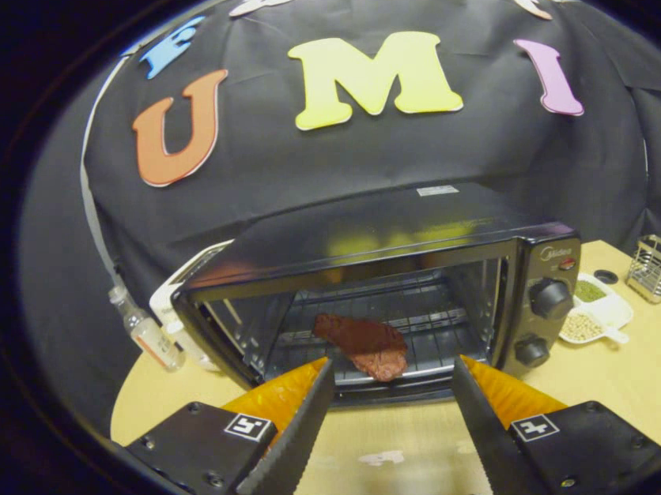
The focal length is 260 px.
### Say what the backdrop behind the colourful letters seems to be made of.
It seems to be made of black fabric.

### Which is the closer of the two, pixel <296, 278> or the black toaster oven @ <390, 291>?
pixel <296, 278>

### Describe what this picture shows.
A two-fingered gripper faces an open black toaster oven with a reddish-brown, meat-like piece inside, on a light wooden table with colourful letters on a black backdrop behind it.

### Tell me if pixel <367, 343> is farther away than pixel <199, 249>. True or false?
false

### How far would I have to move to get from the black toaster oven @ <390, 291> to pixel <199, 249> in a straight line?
roughly 0.47 metres

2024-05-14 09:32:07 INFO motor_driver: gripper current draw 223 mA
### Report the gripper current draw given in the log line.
223 mA

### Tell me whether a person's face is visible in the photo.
No, there isn't one.

